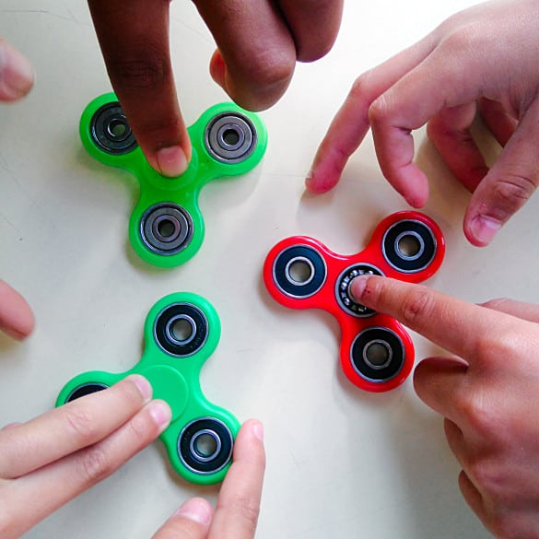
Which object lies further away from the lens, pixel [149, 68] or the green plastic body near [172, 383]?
Looking at pixel [149, 68] and the green plastic body near [172, 383], the one further back is the green plastic body near [172, 383].
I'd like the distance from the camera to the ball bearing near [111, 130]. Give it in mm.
The ball bearing near [111, 130] appears at a camera distance of 380 mm.
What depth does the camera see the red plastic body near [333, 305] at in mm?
The distance from the camera to the red plastic body near [333, 305] is 373 mm.
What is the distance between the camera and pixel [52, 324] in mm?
Pixel [52, 324] lies at roughly 376 mm from the camera.
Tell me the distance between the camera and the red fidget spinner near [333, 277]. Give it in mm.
From the lens, the red fidget spinner near [333, 277] is about 375 mm away.
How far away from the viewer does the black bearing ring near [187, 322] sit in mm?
The distance between the lens and the black bearing ring near [187, 322] is 373 mm.
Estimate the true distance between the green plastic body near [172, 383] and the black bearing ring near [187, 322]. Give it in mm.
The real-world distance between the green plastic body near [172, 383] and the black bearing ring near [187, 322] is approximately 26 mm.
